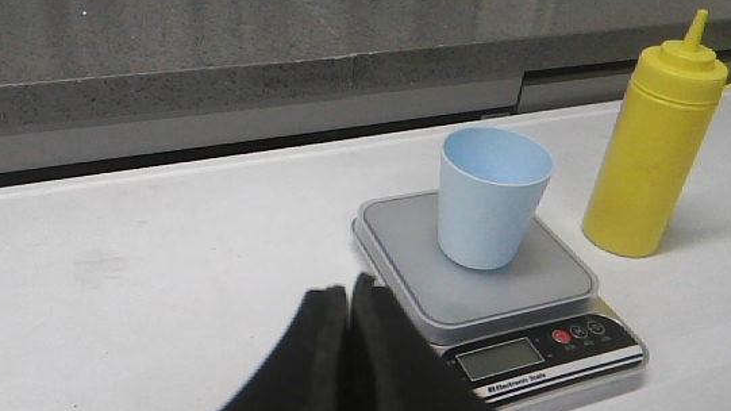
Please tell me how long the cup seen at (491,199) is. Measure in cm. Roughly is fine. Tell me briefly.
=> That's around 10 centimeters.
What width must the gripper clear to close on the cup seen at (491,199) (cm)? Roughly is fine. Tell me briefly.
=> 7 centimeters
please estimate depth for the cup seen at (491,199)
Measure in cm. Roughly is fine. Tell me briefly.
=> Roughly 43 centimeters.
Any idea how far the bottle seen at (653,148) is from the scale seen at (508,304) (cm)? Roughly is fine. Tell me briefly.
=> approx 17 centimeters
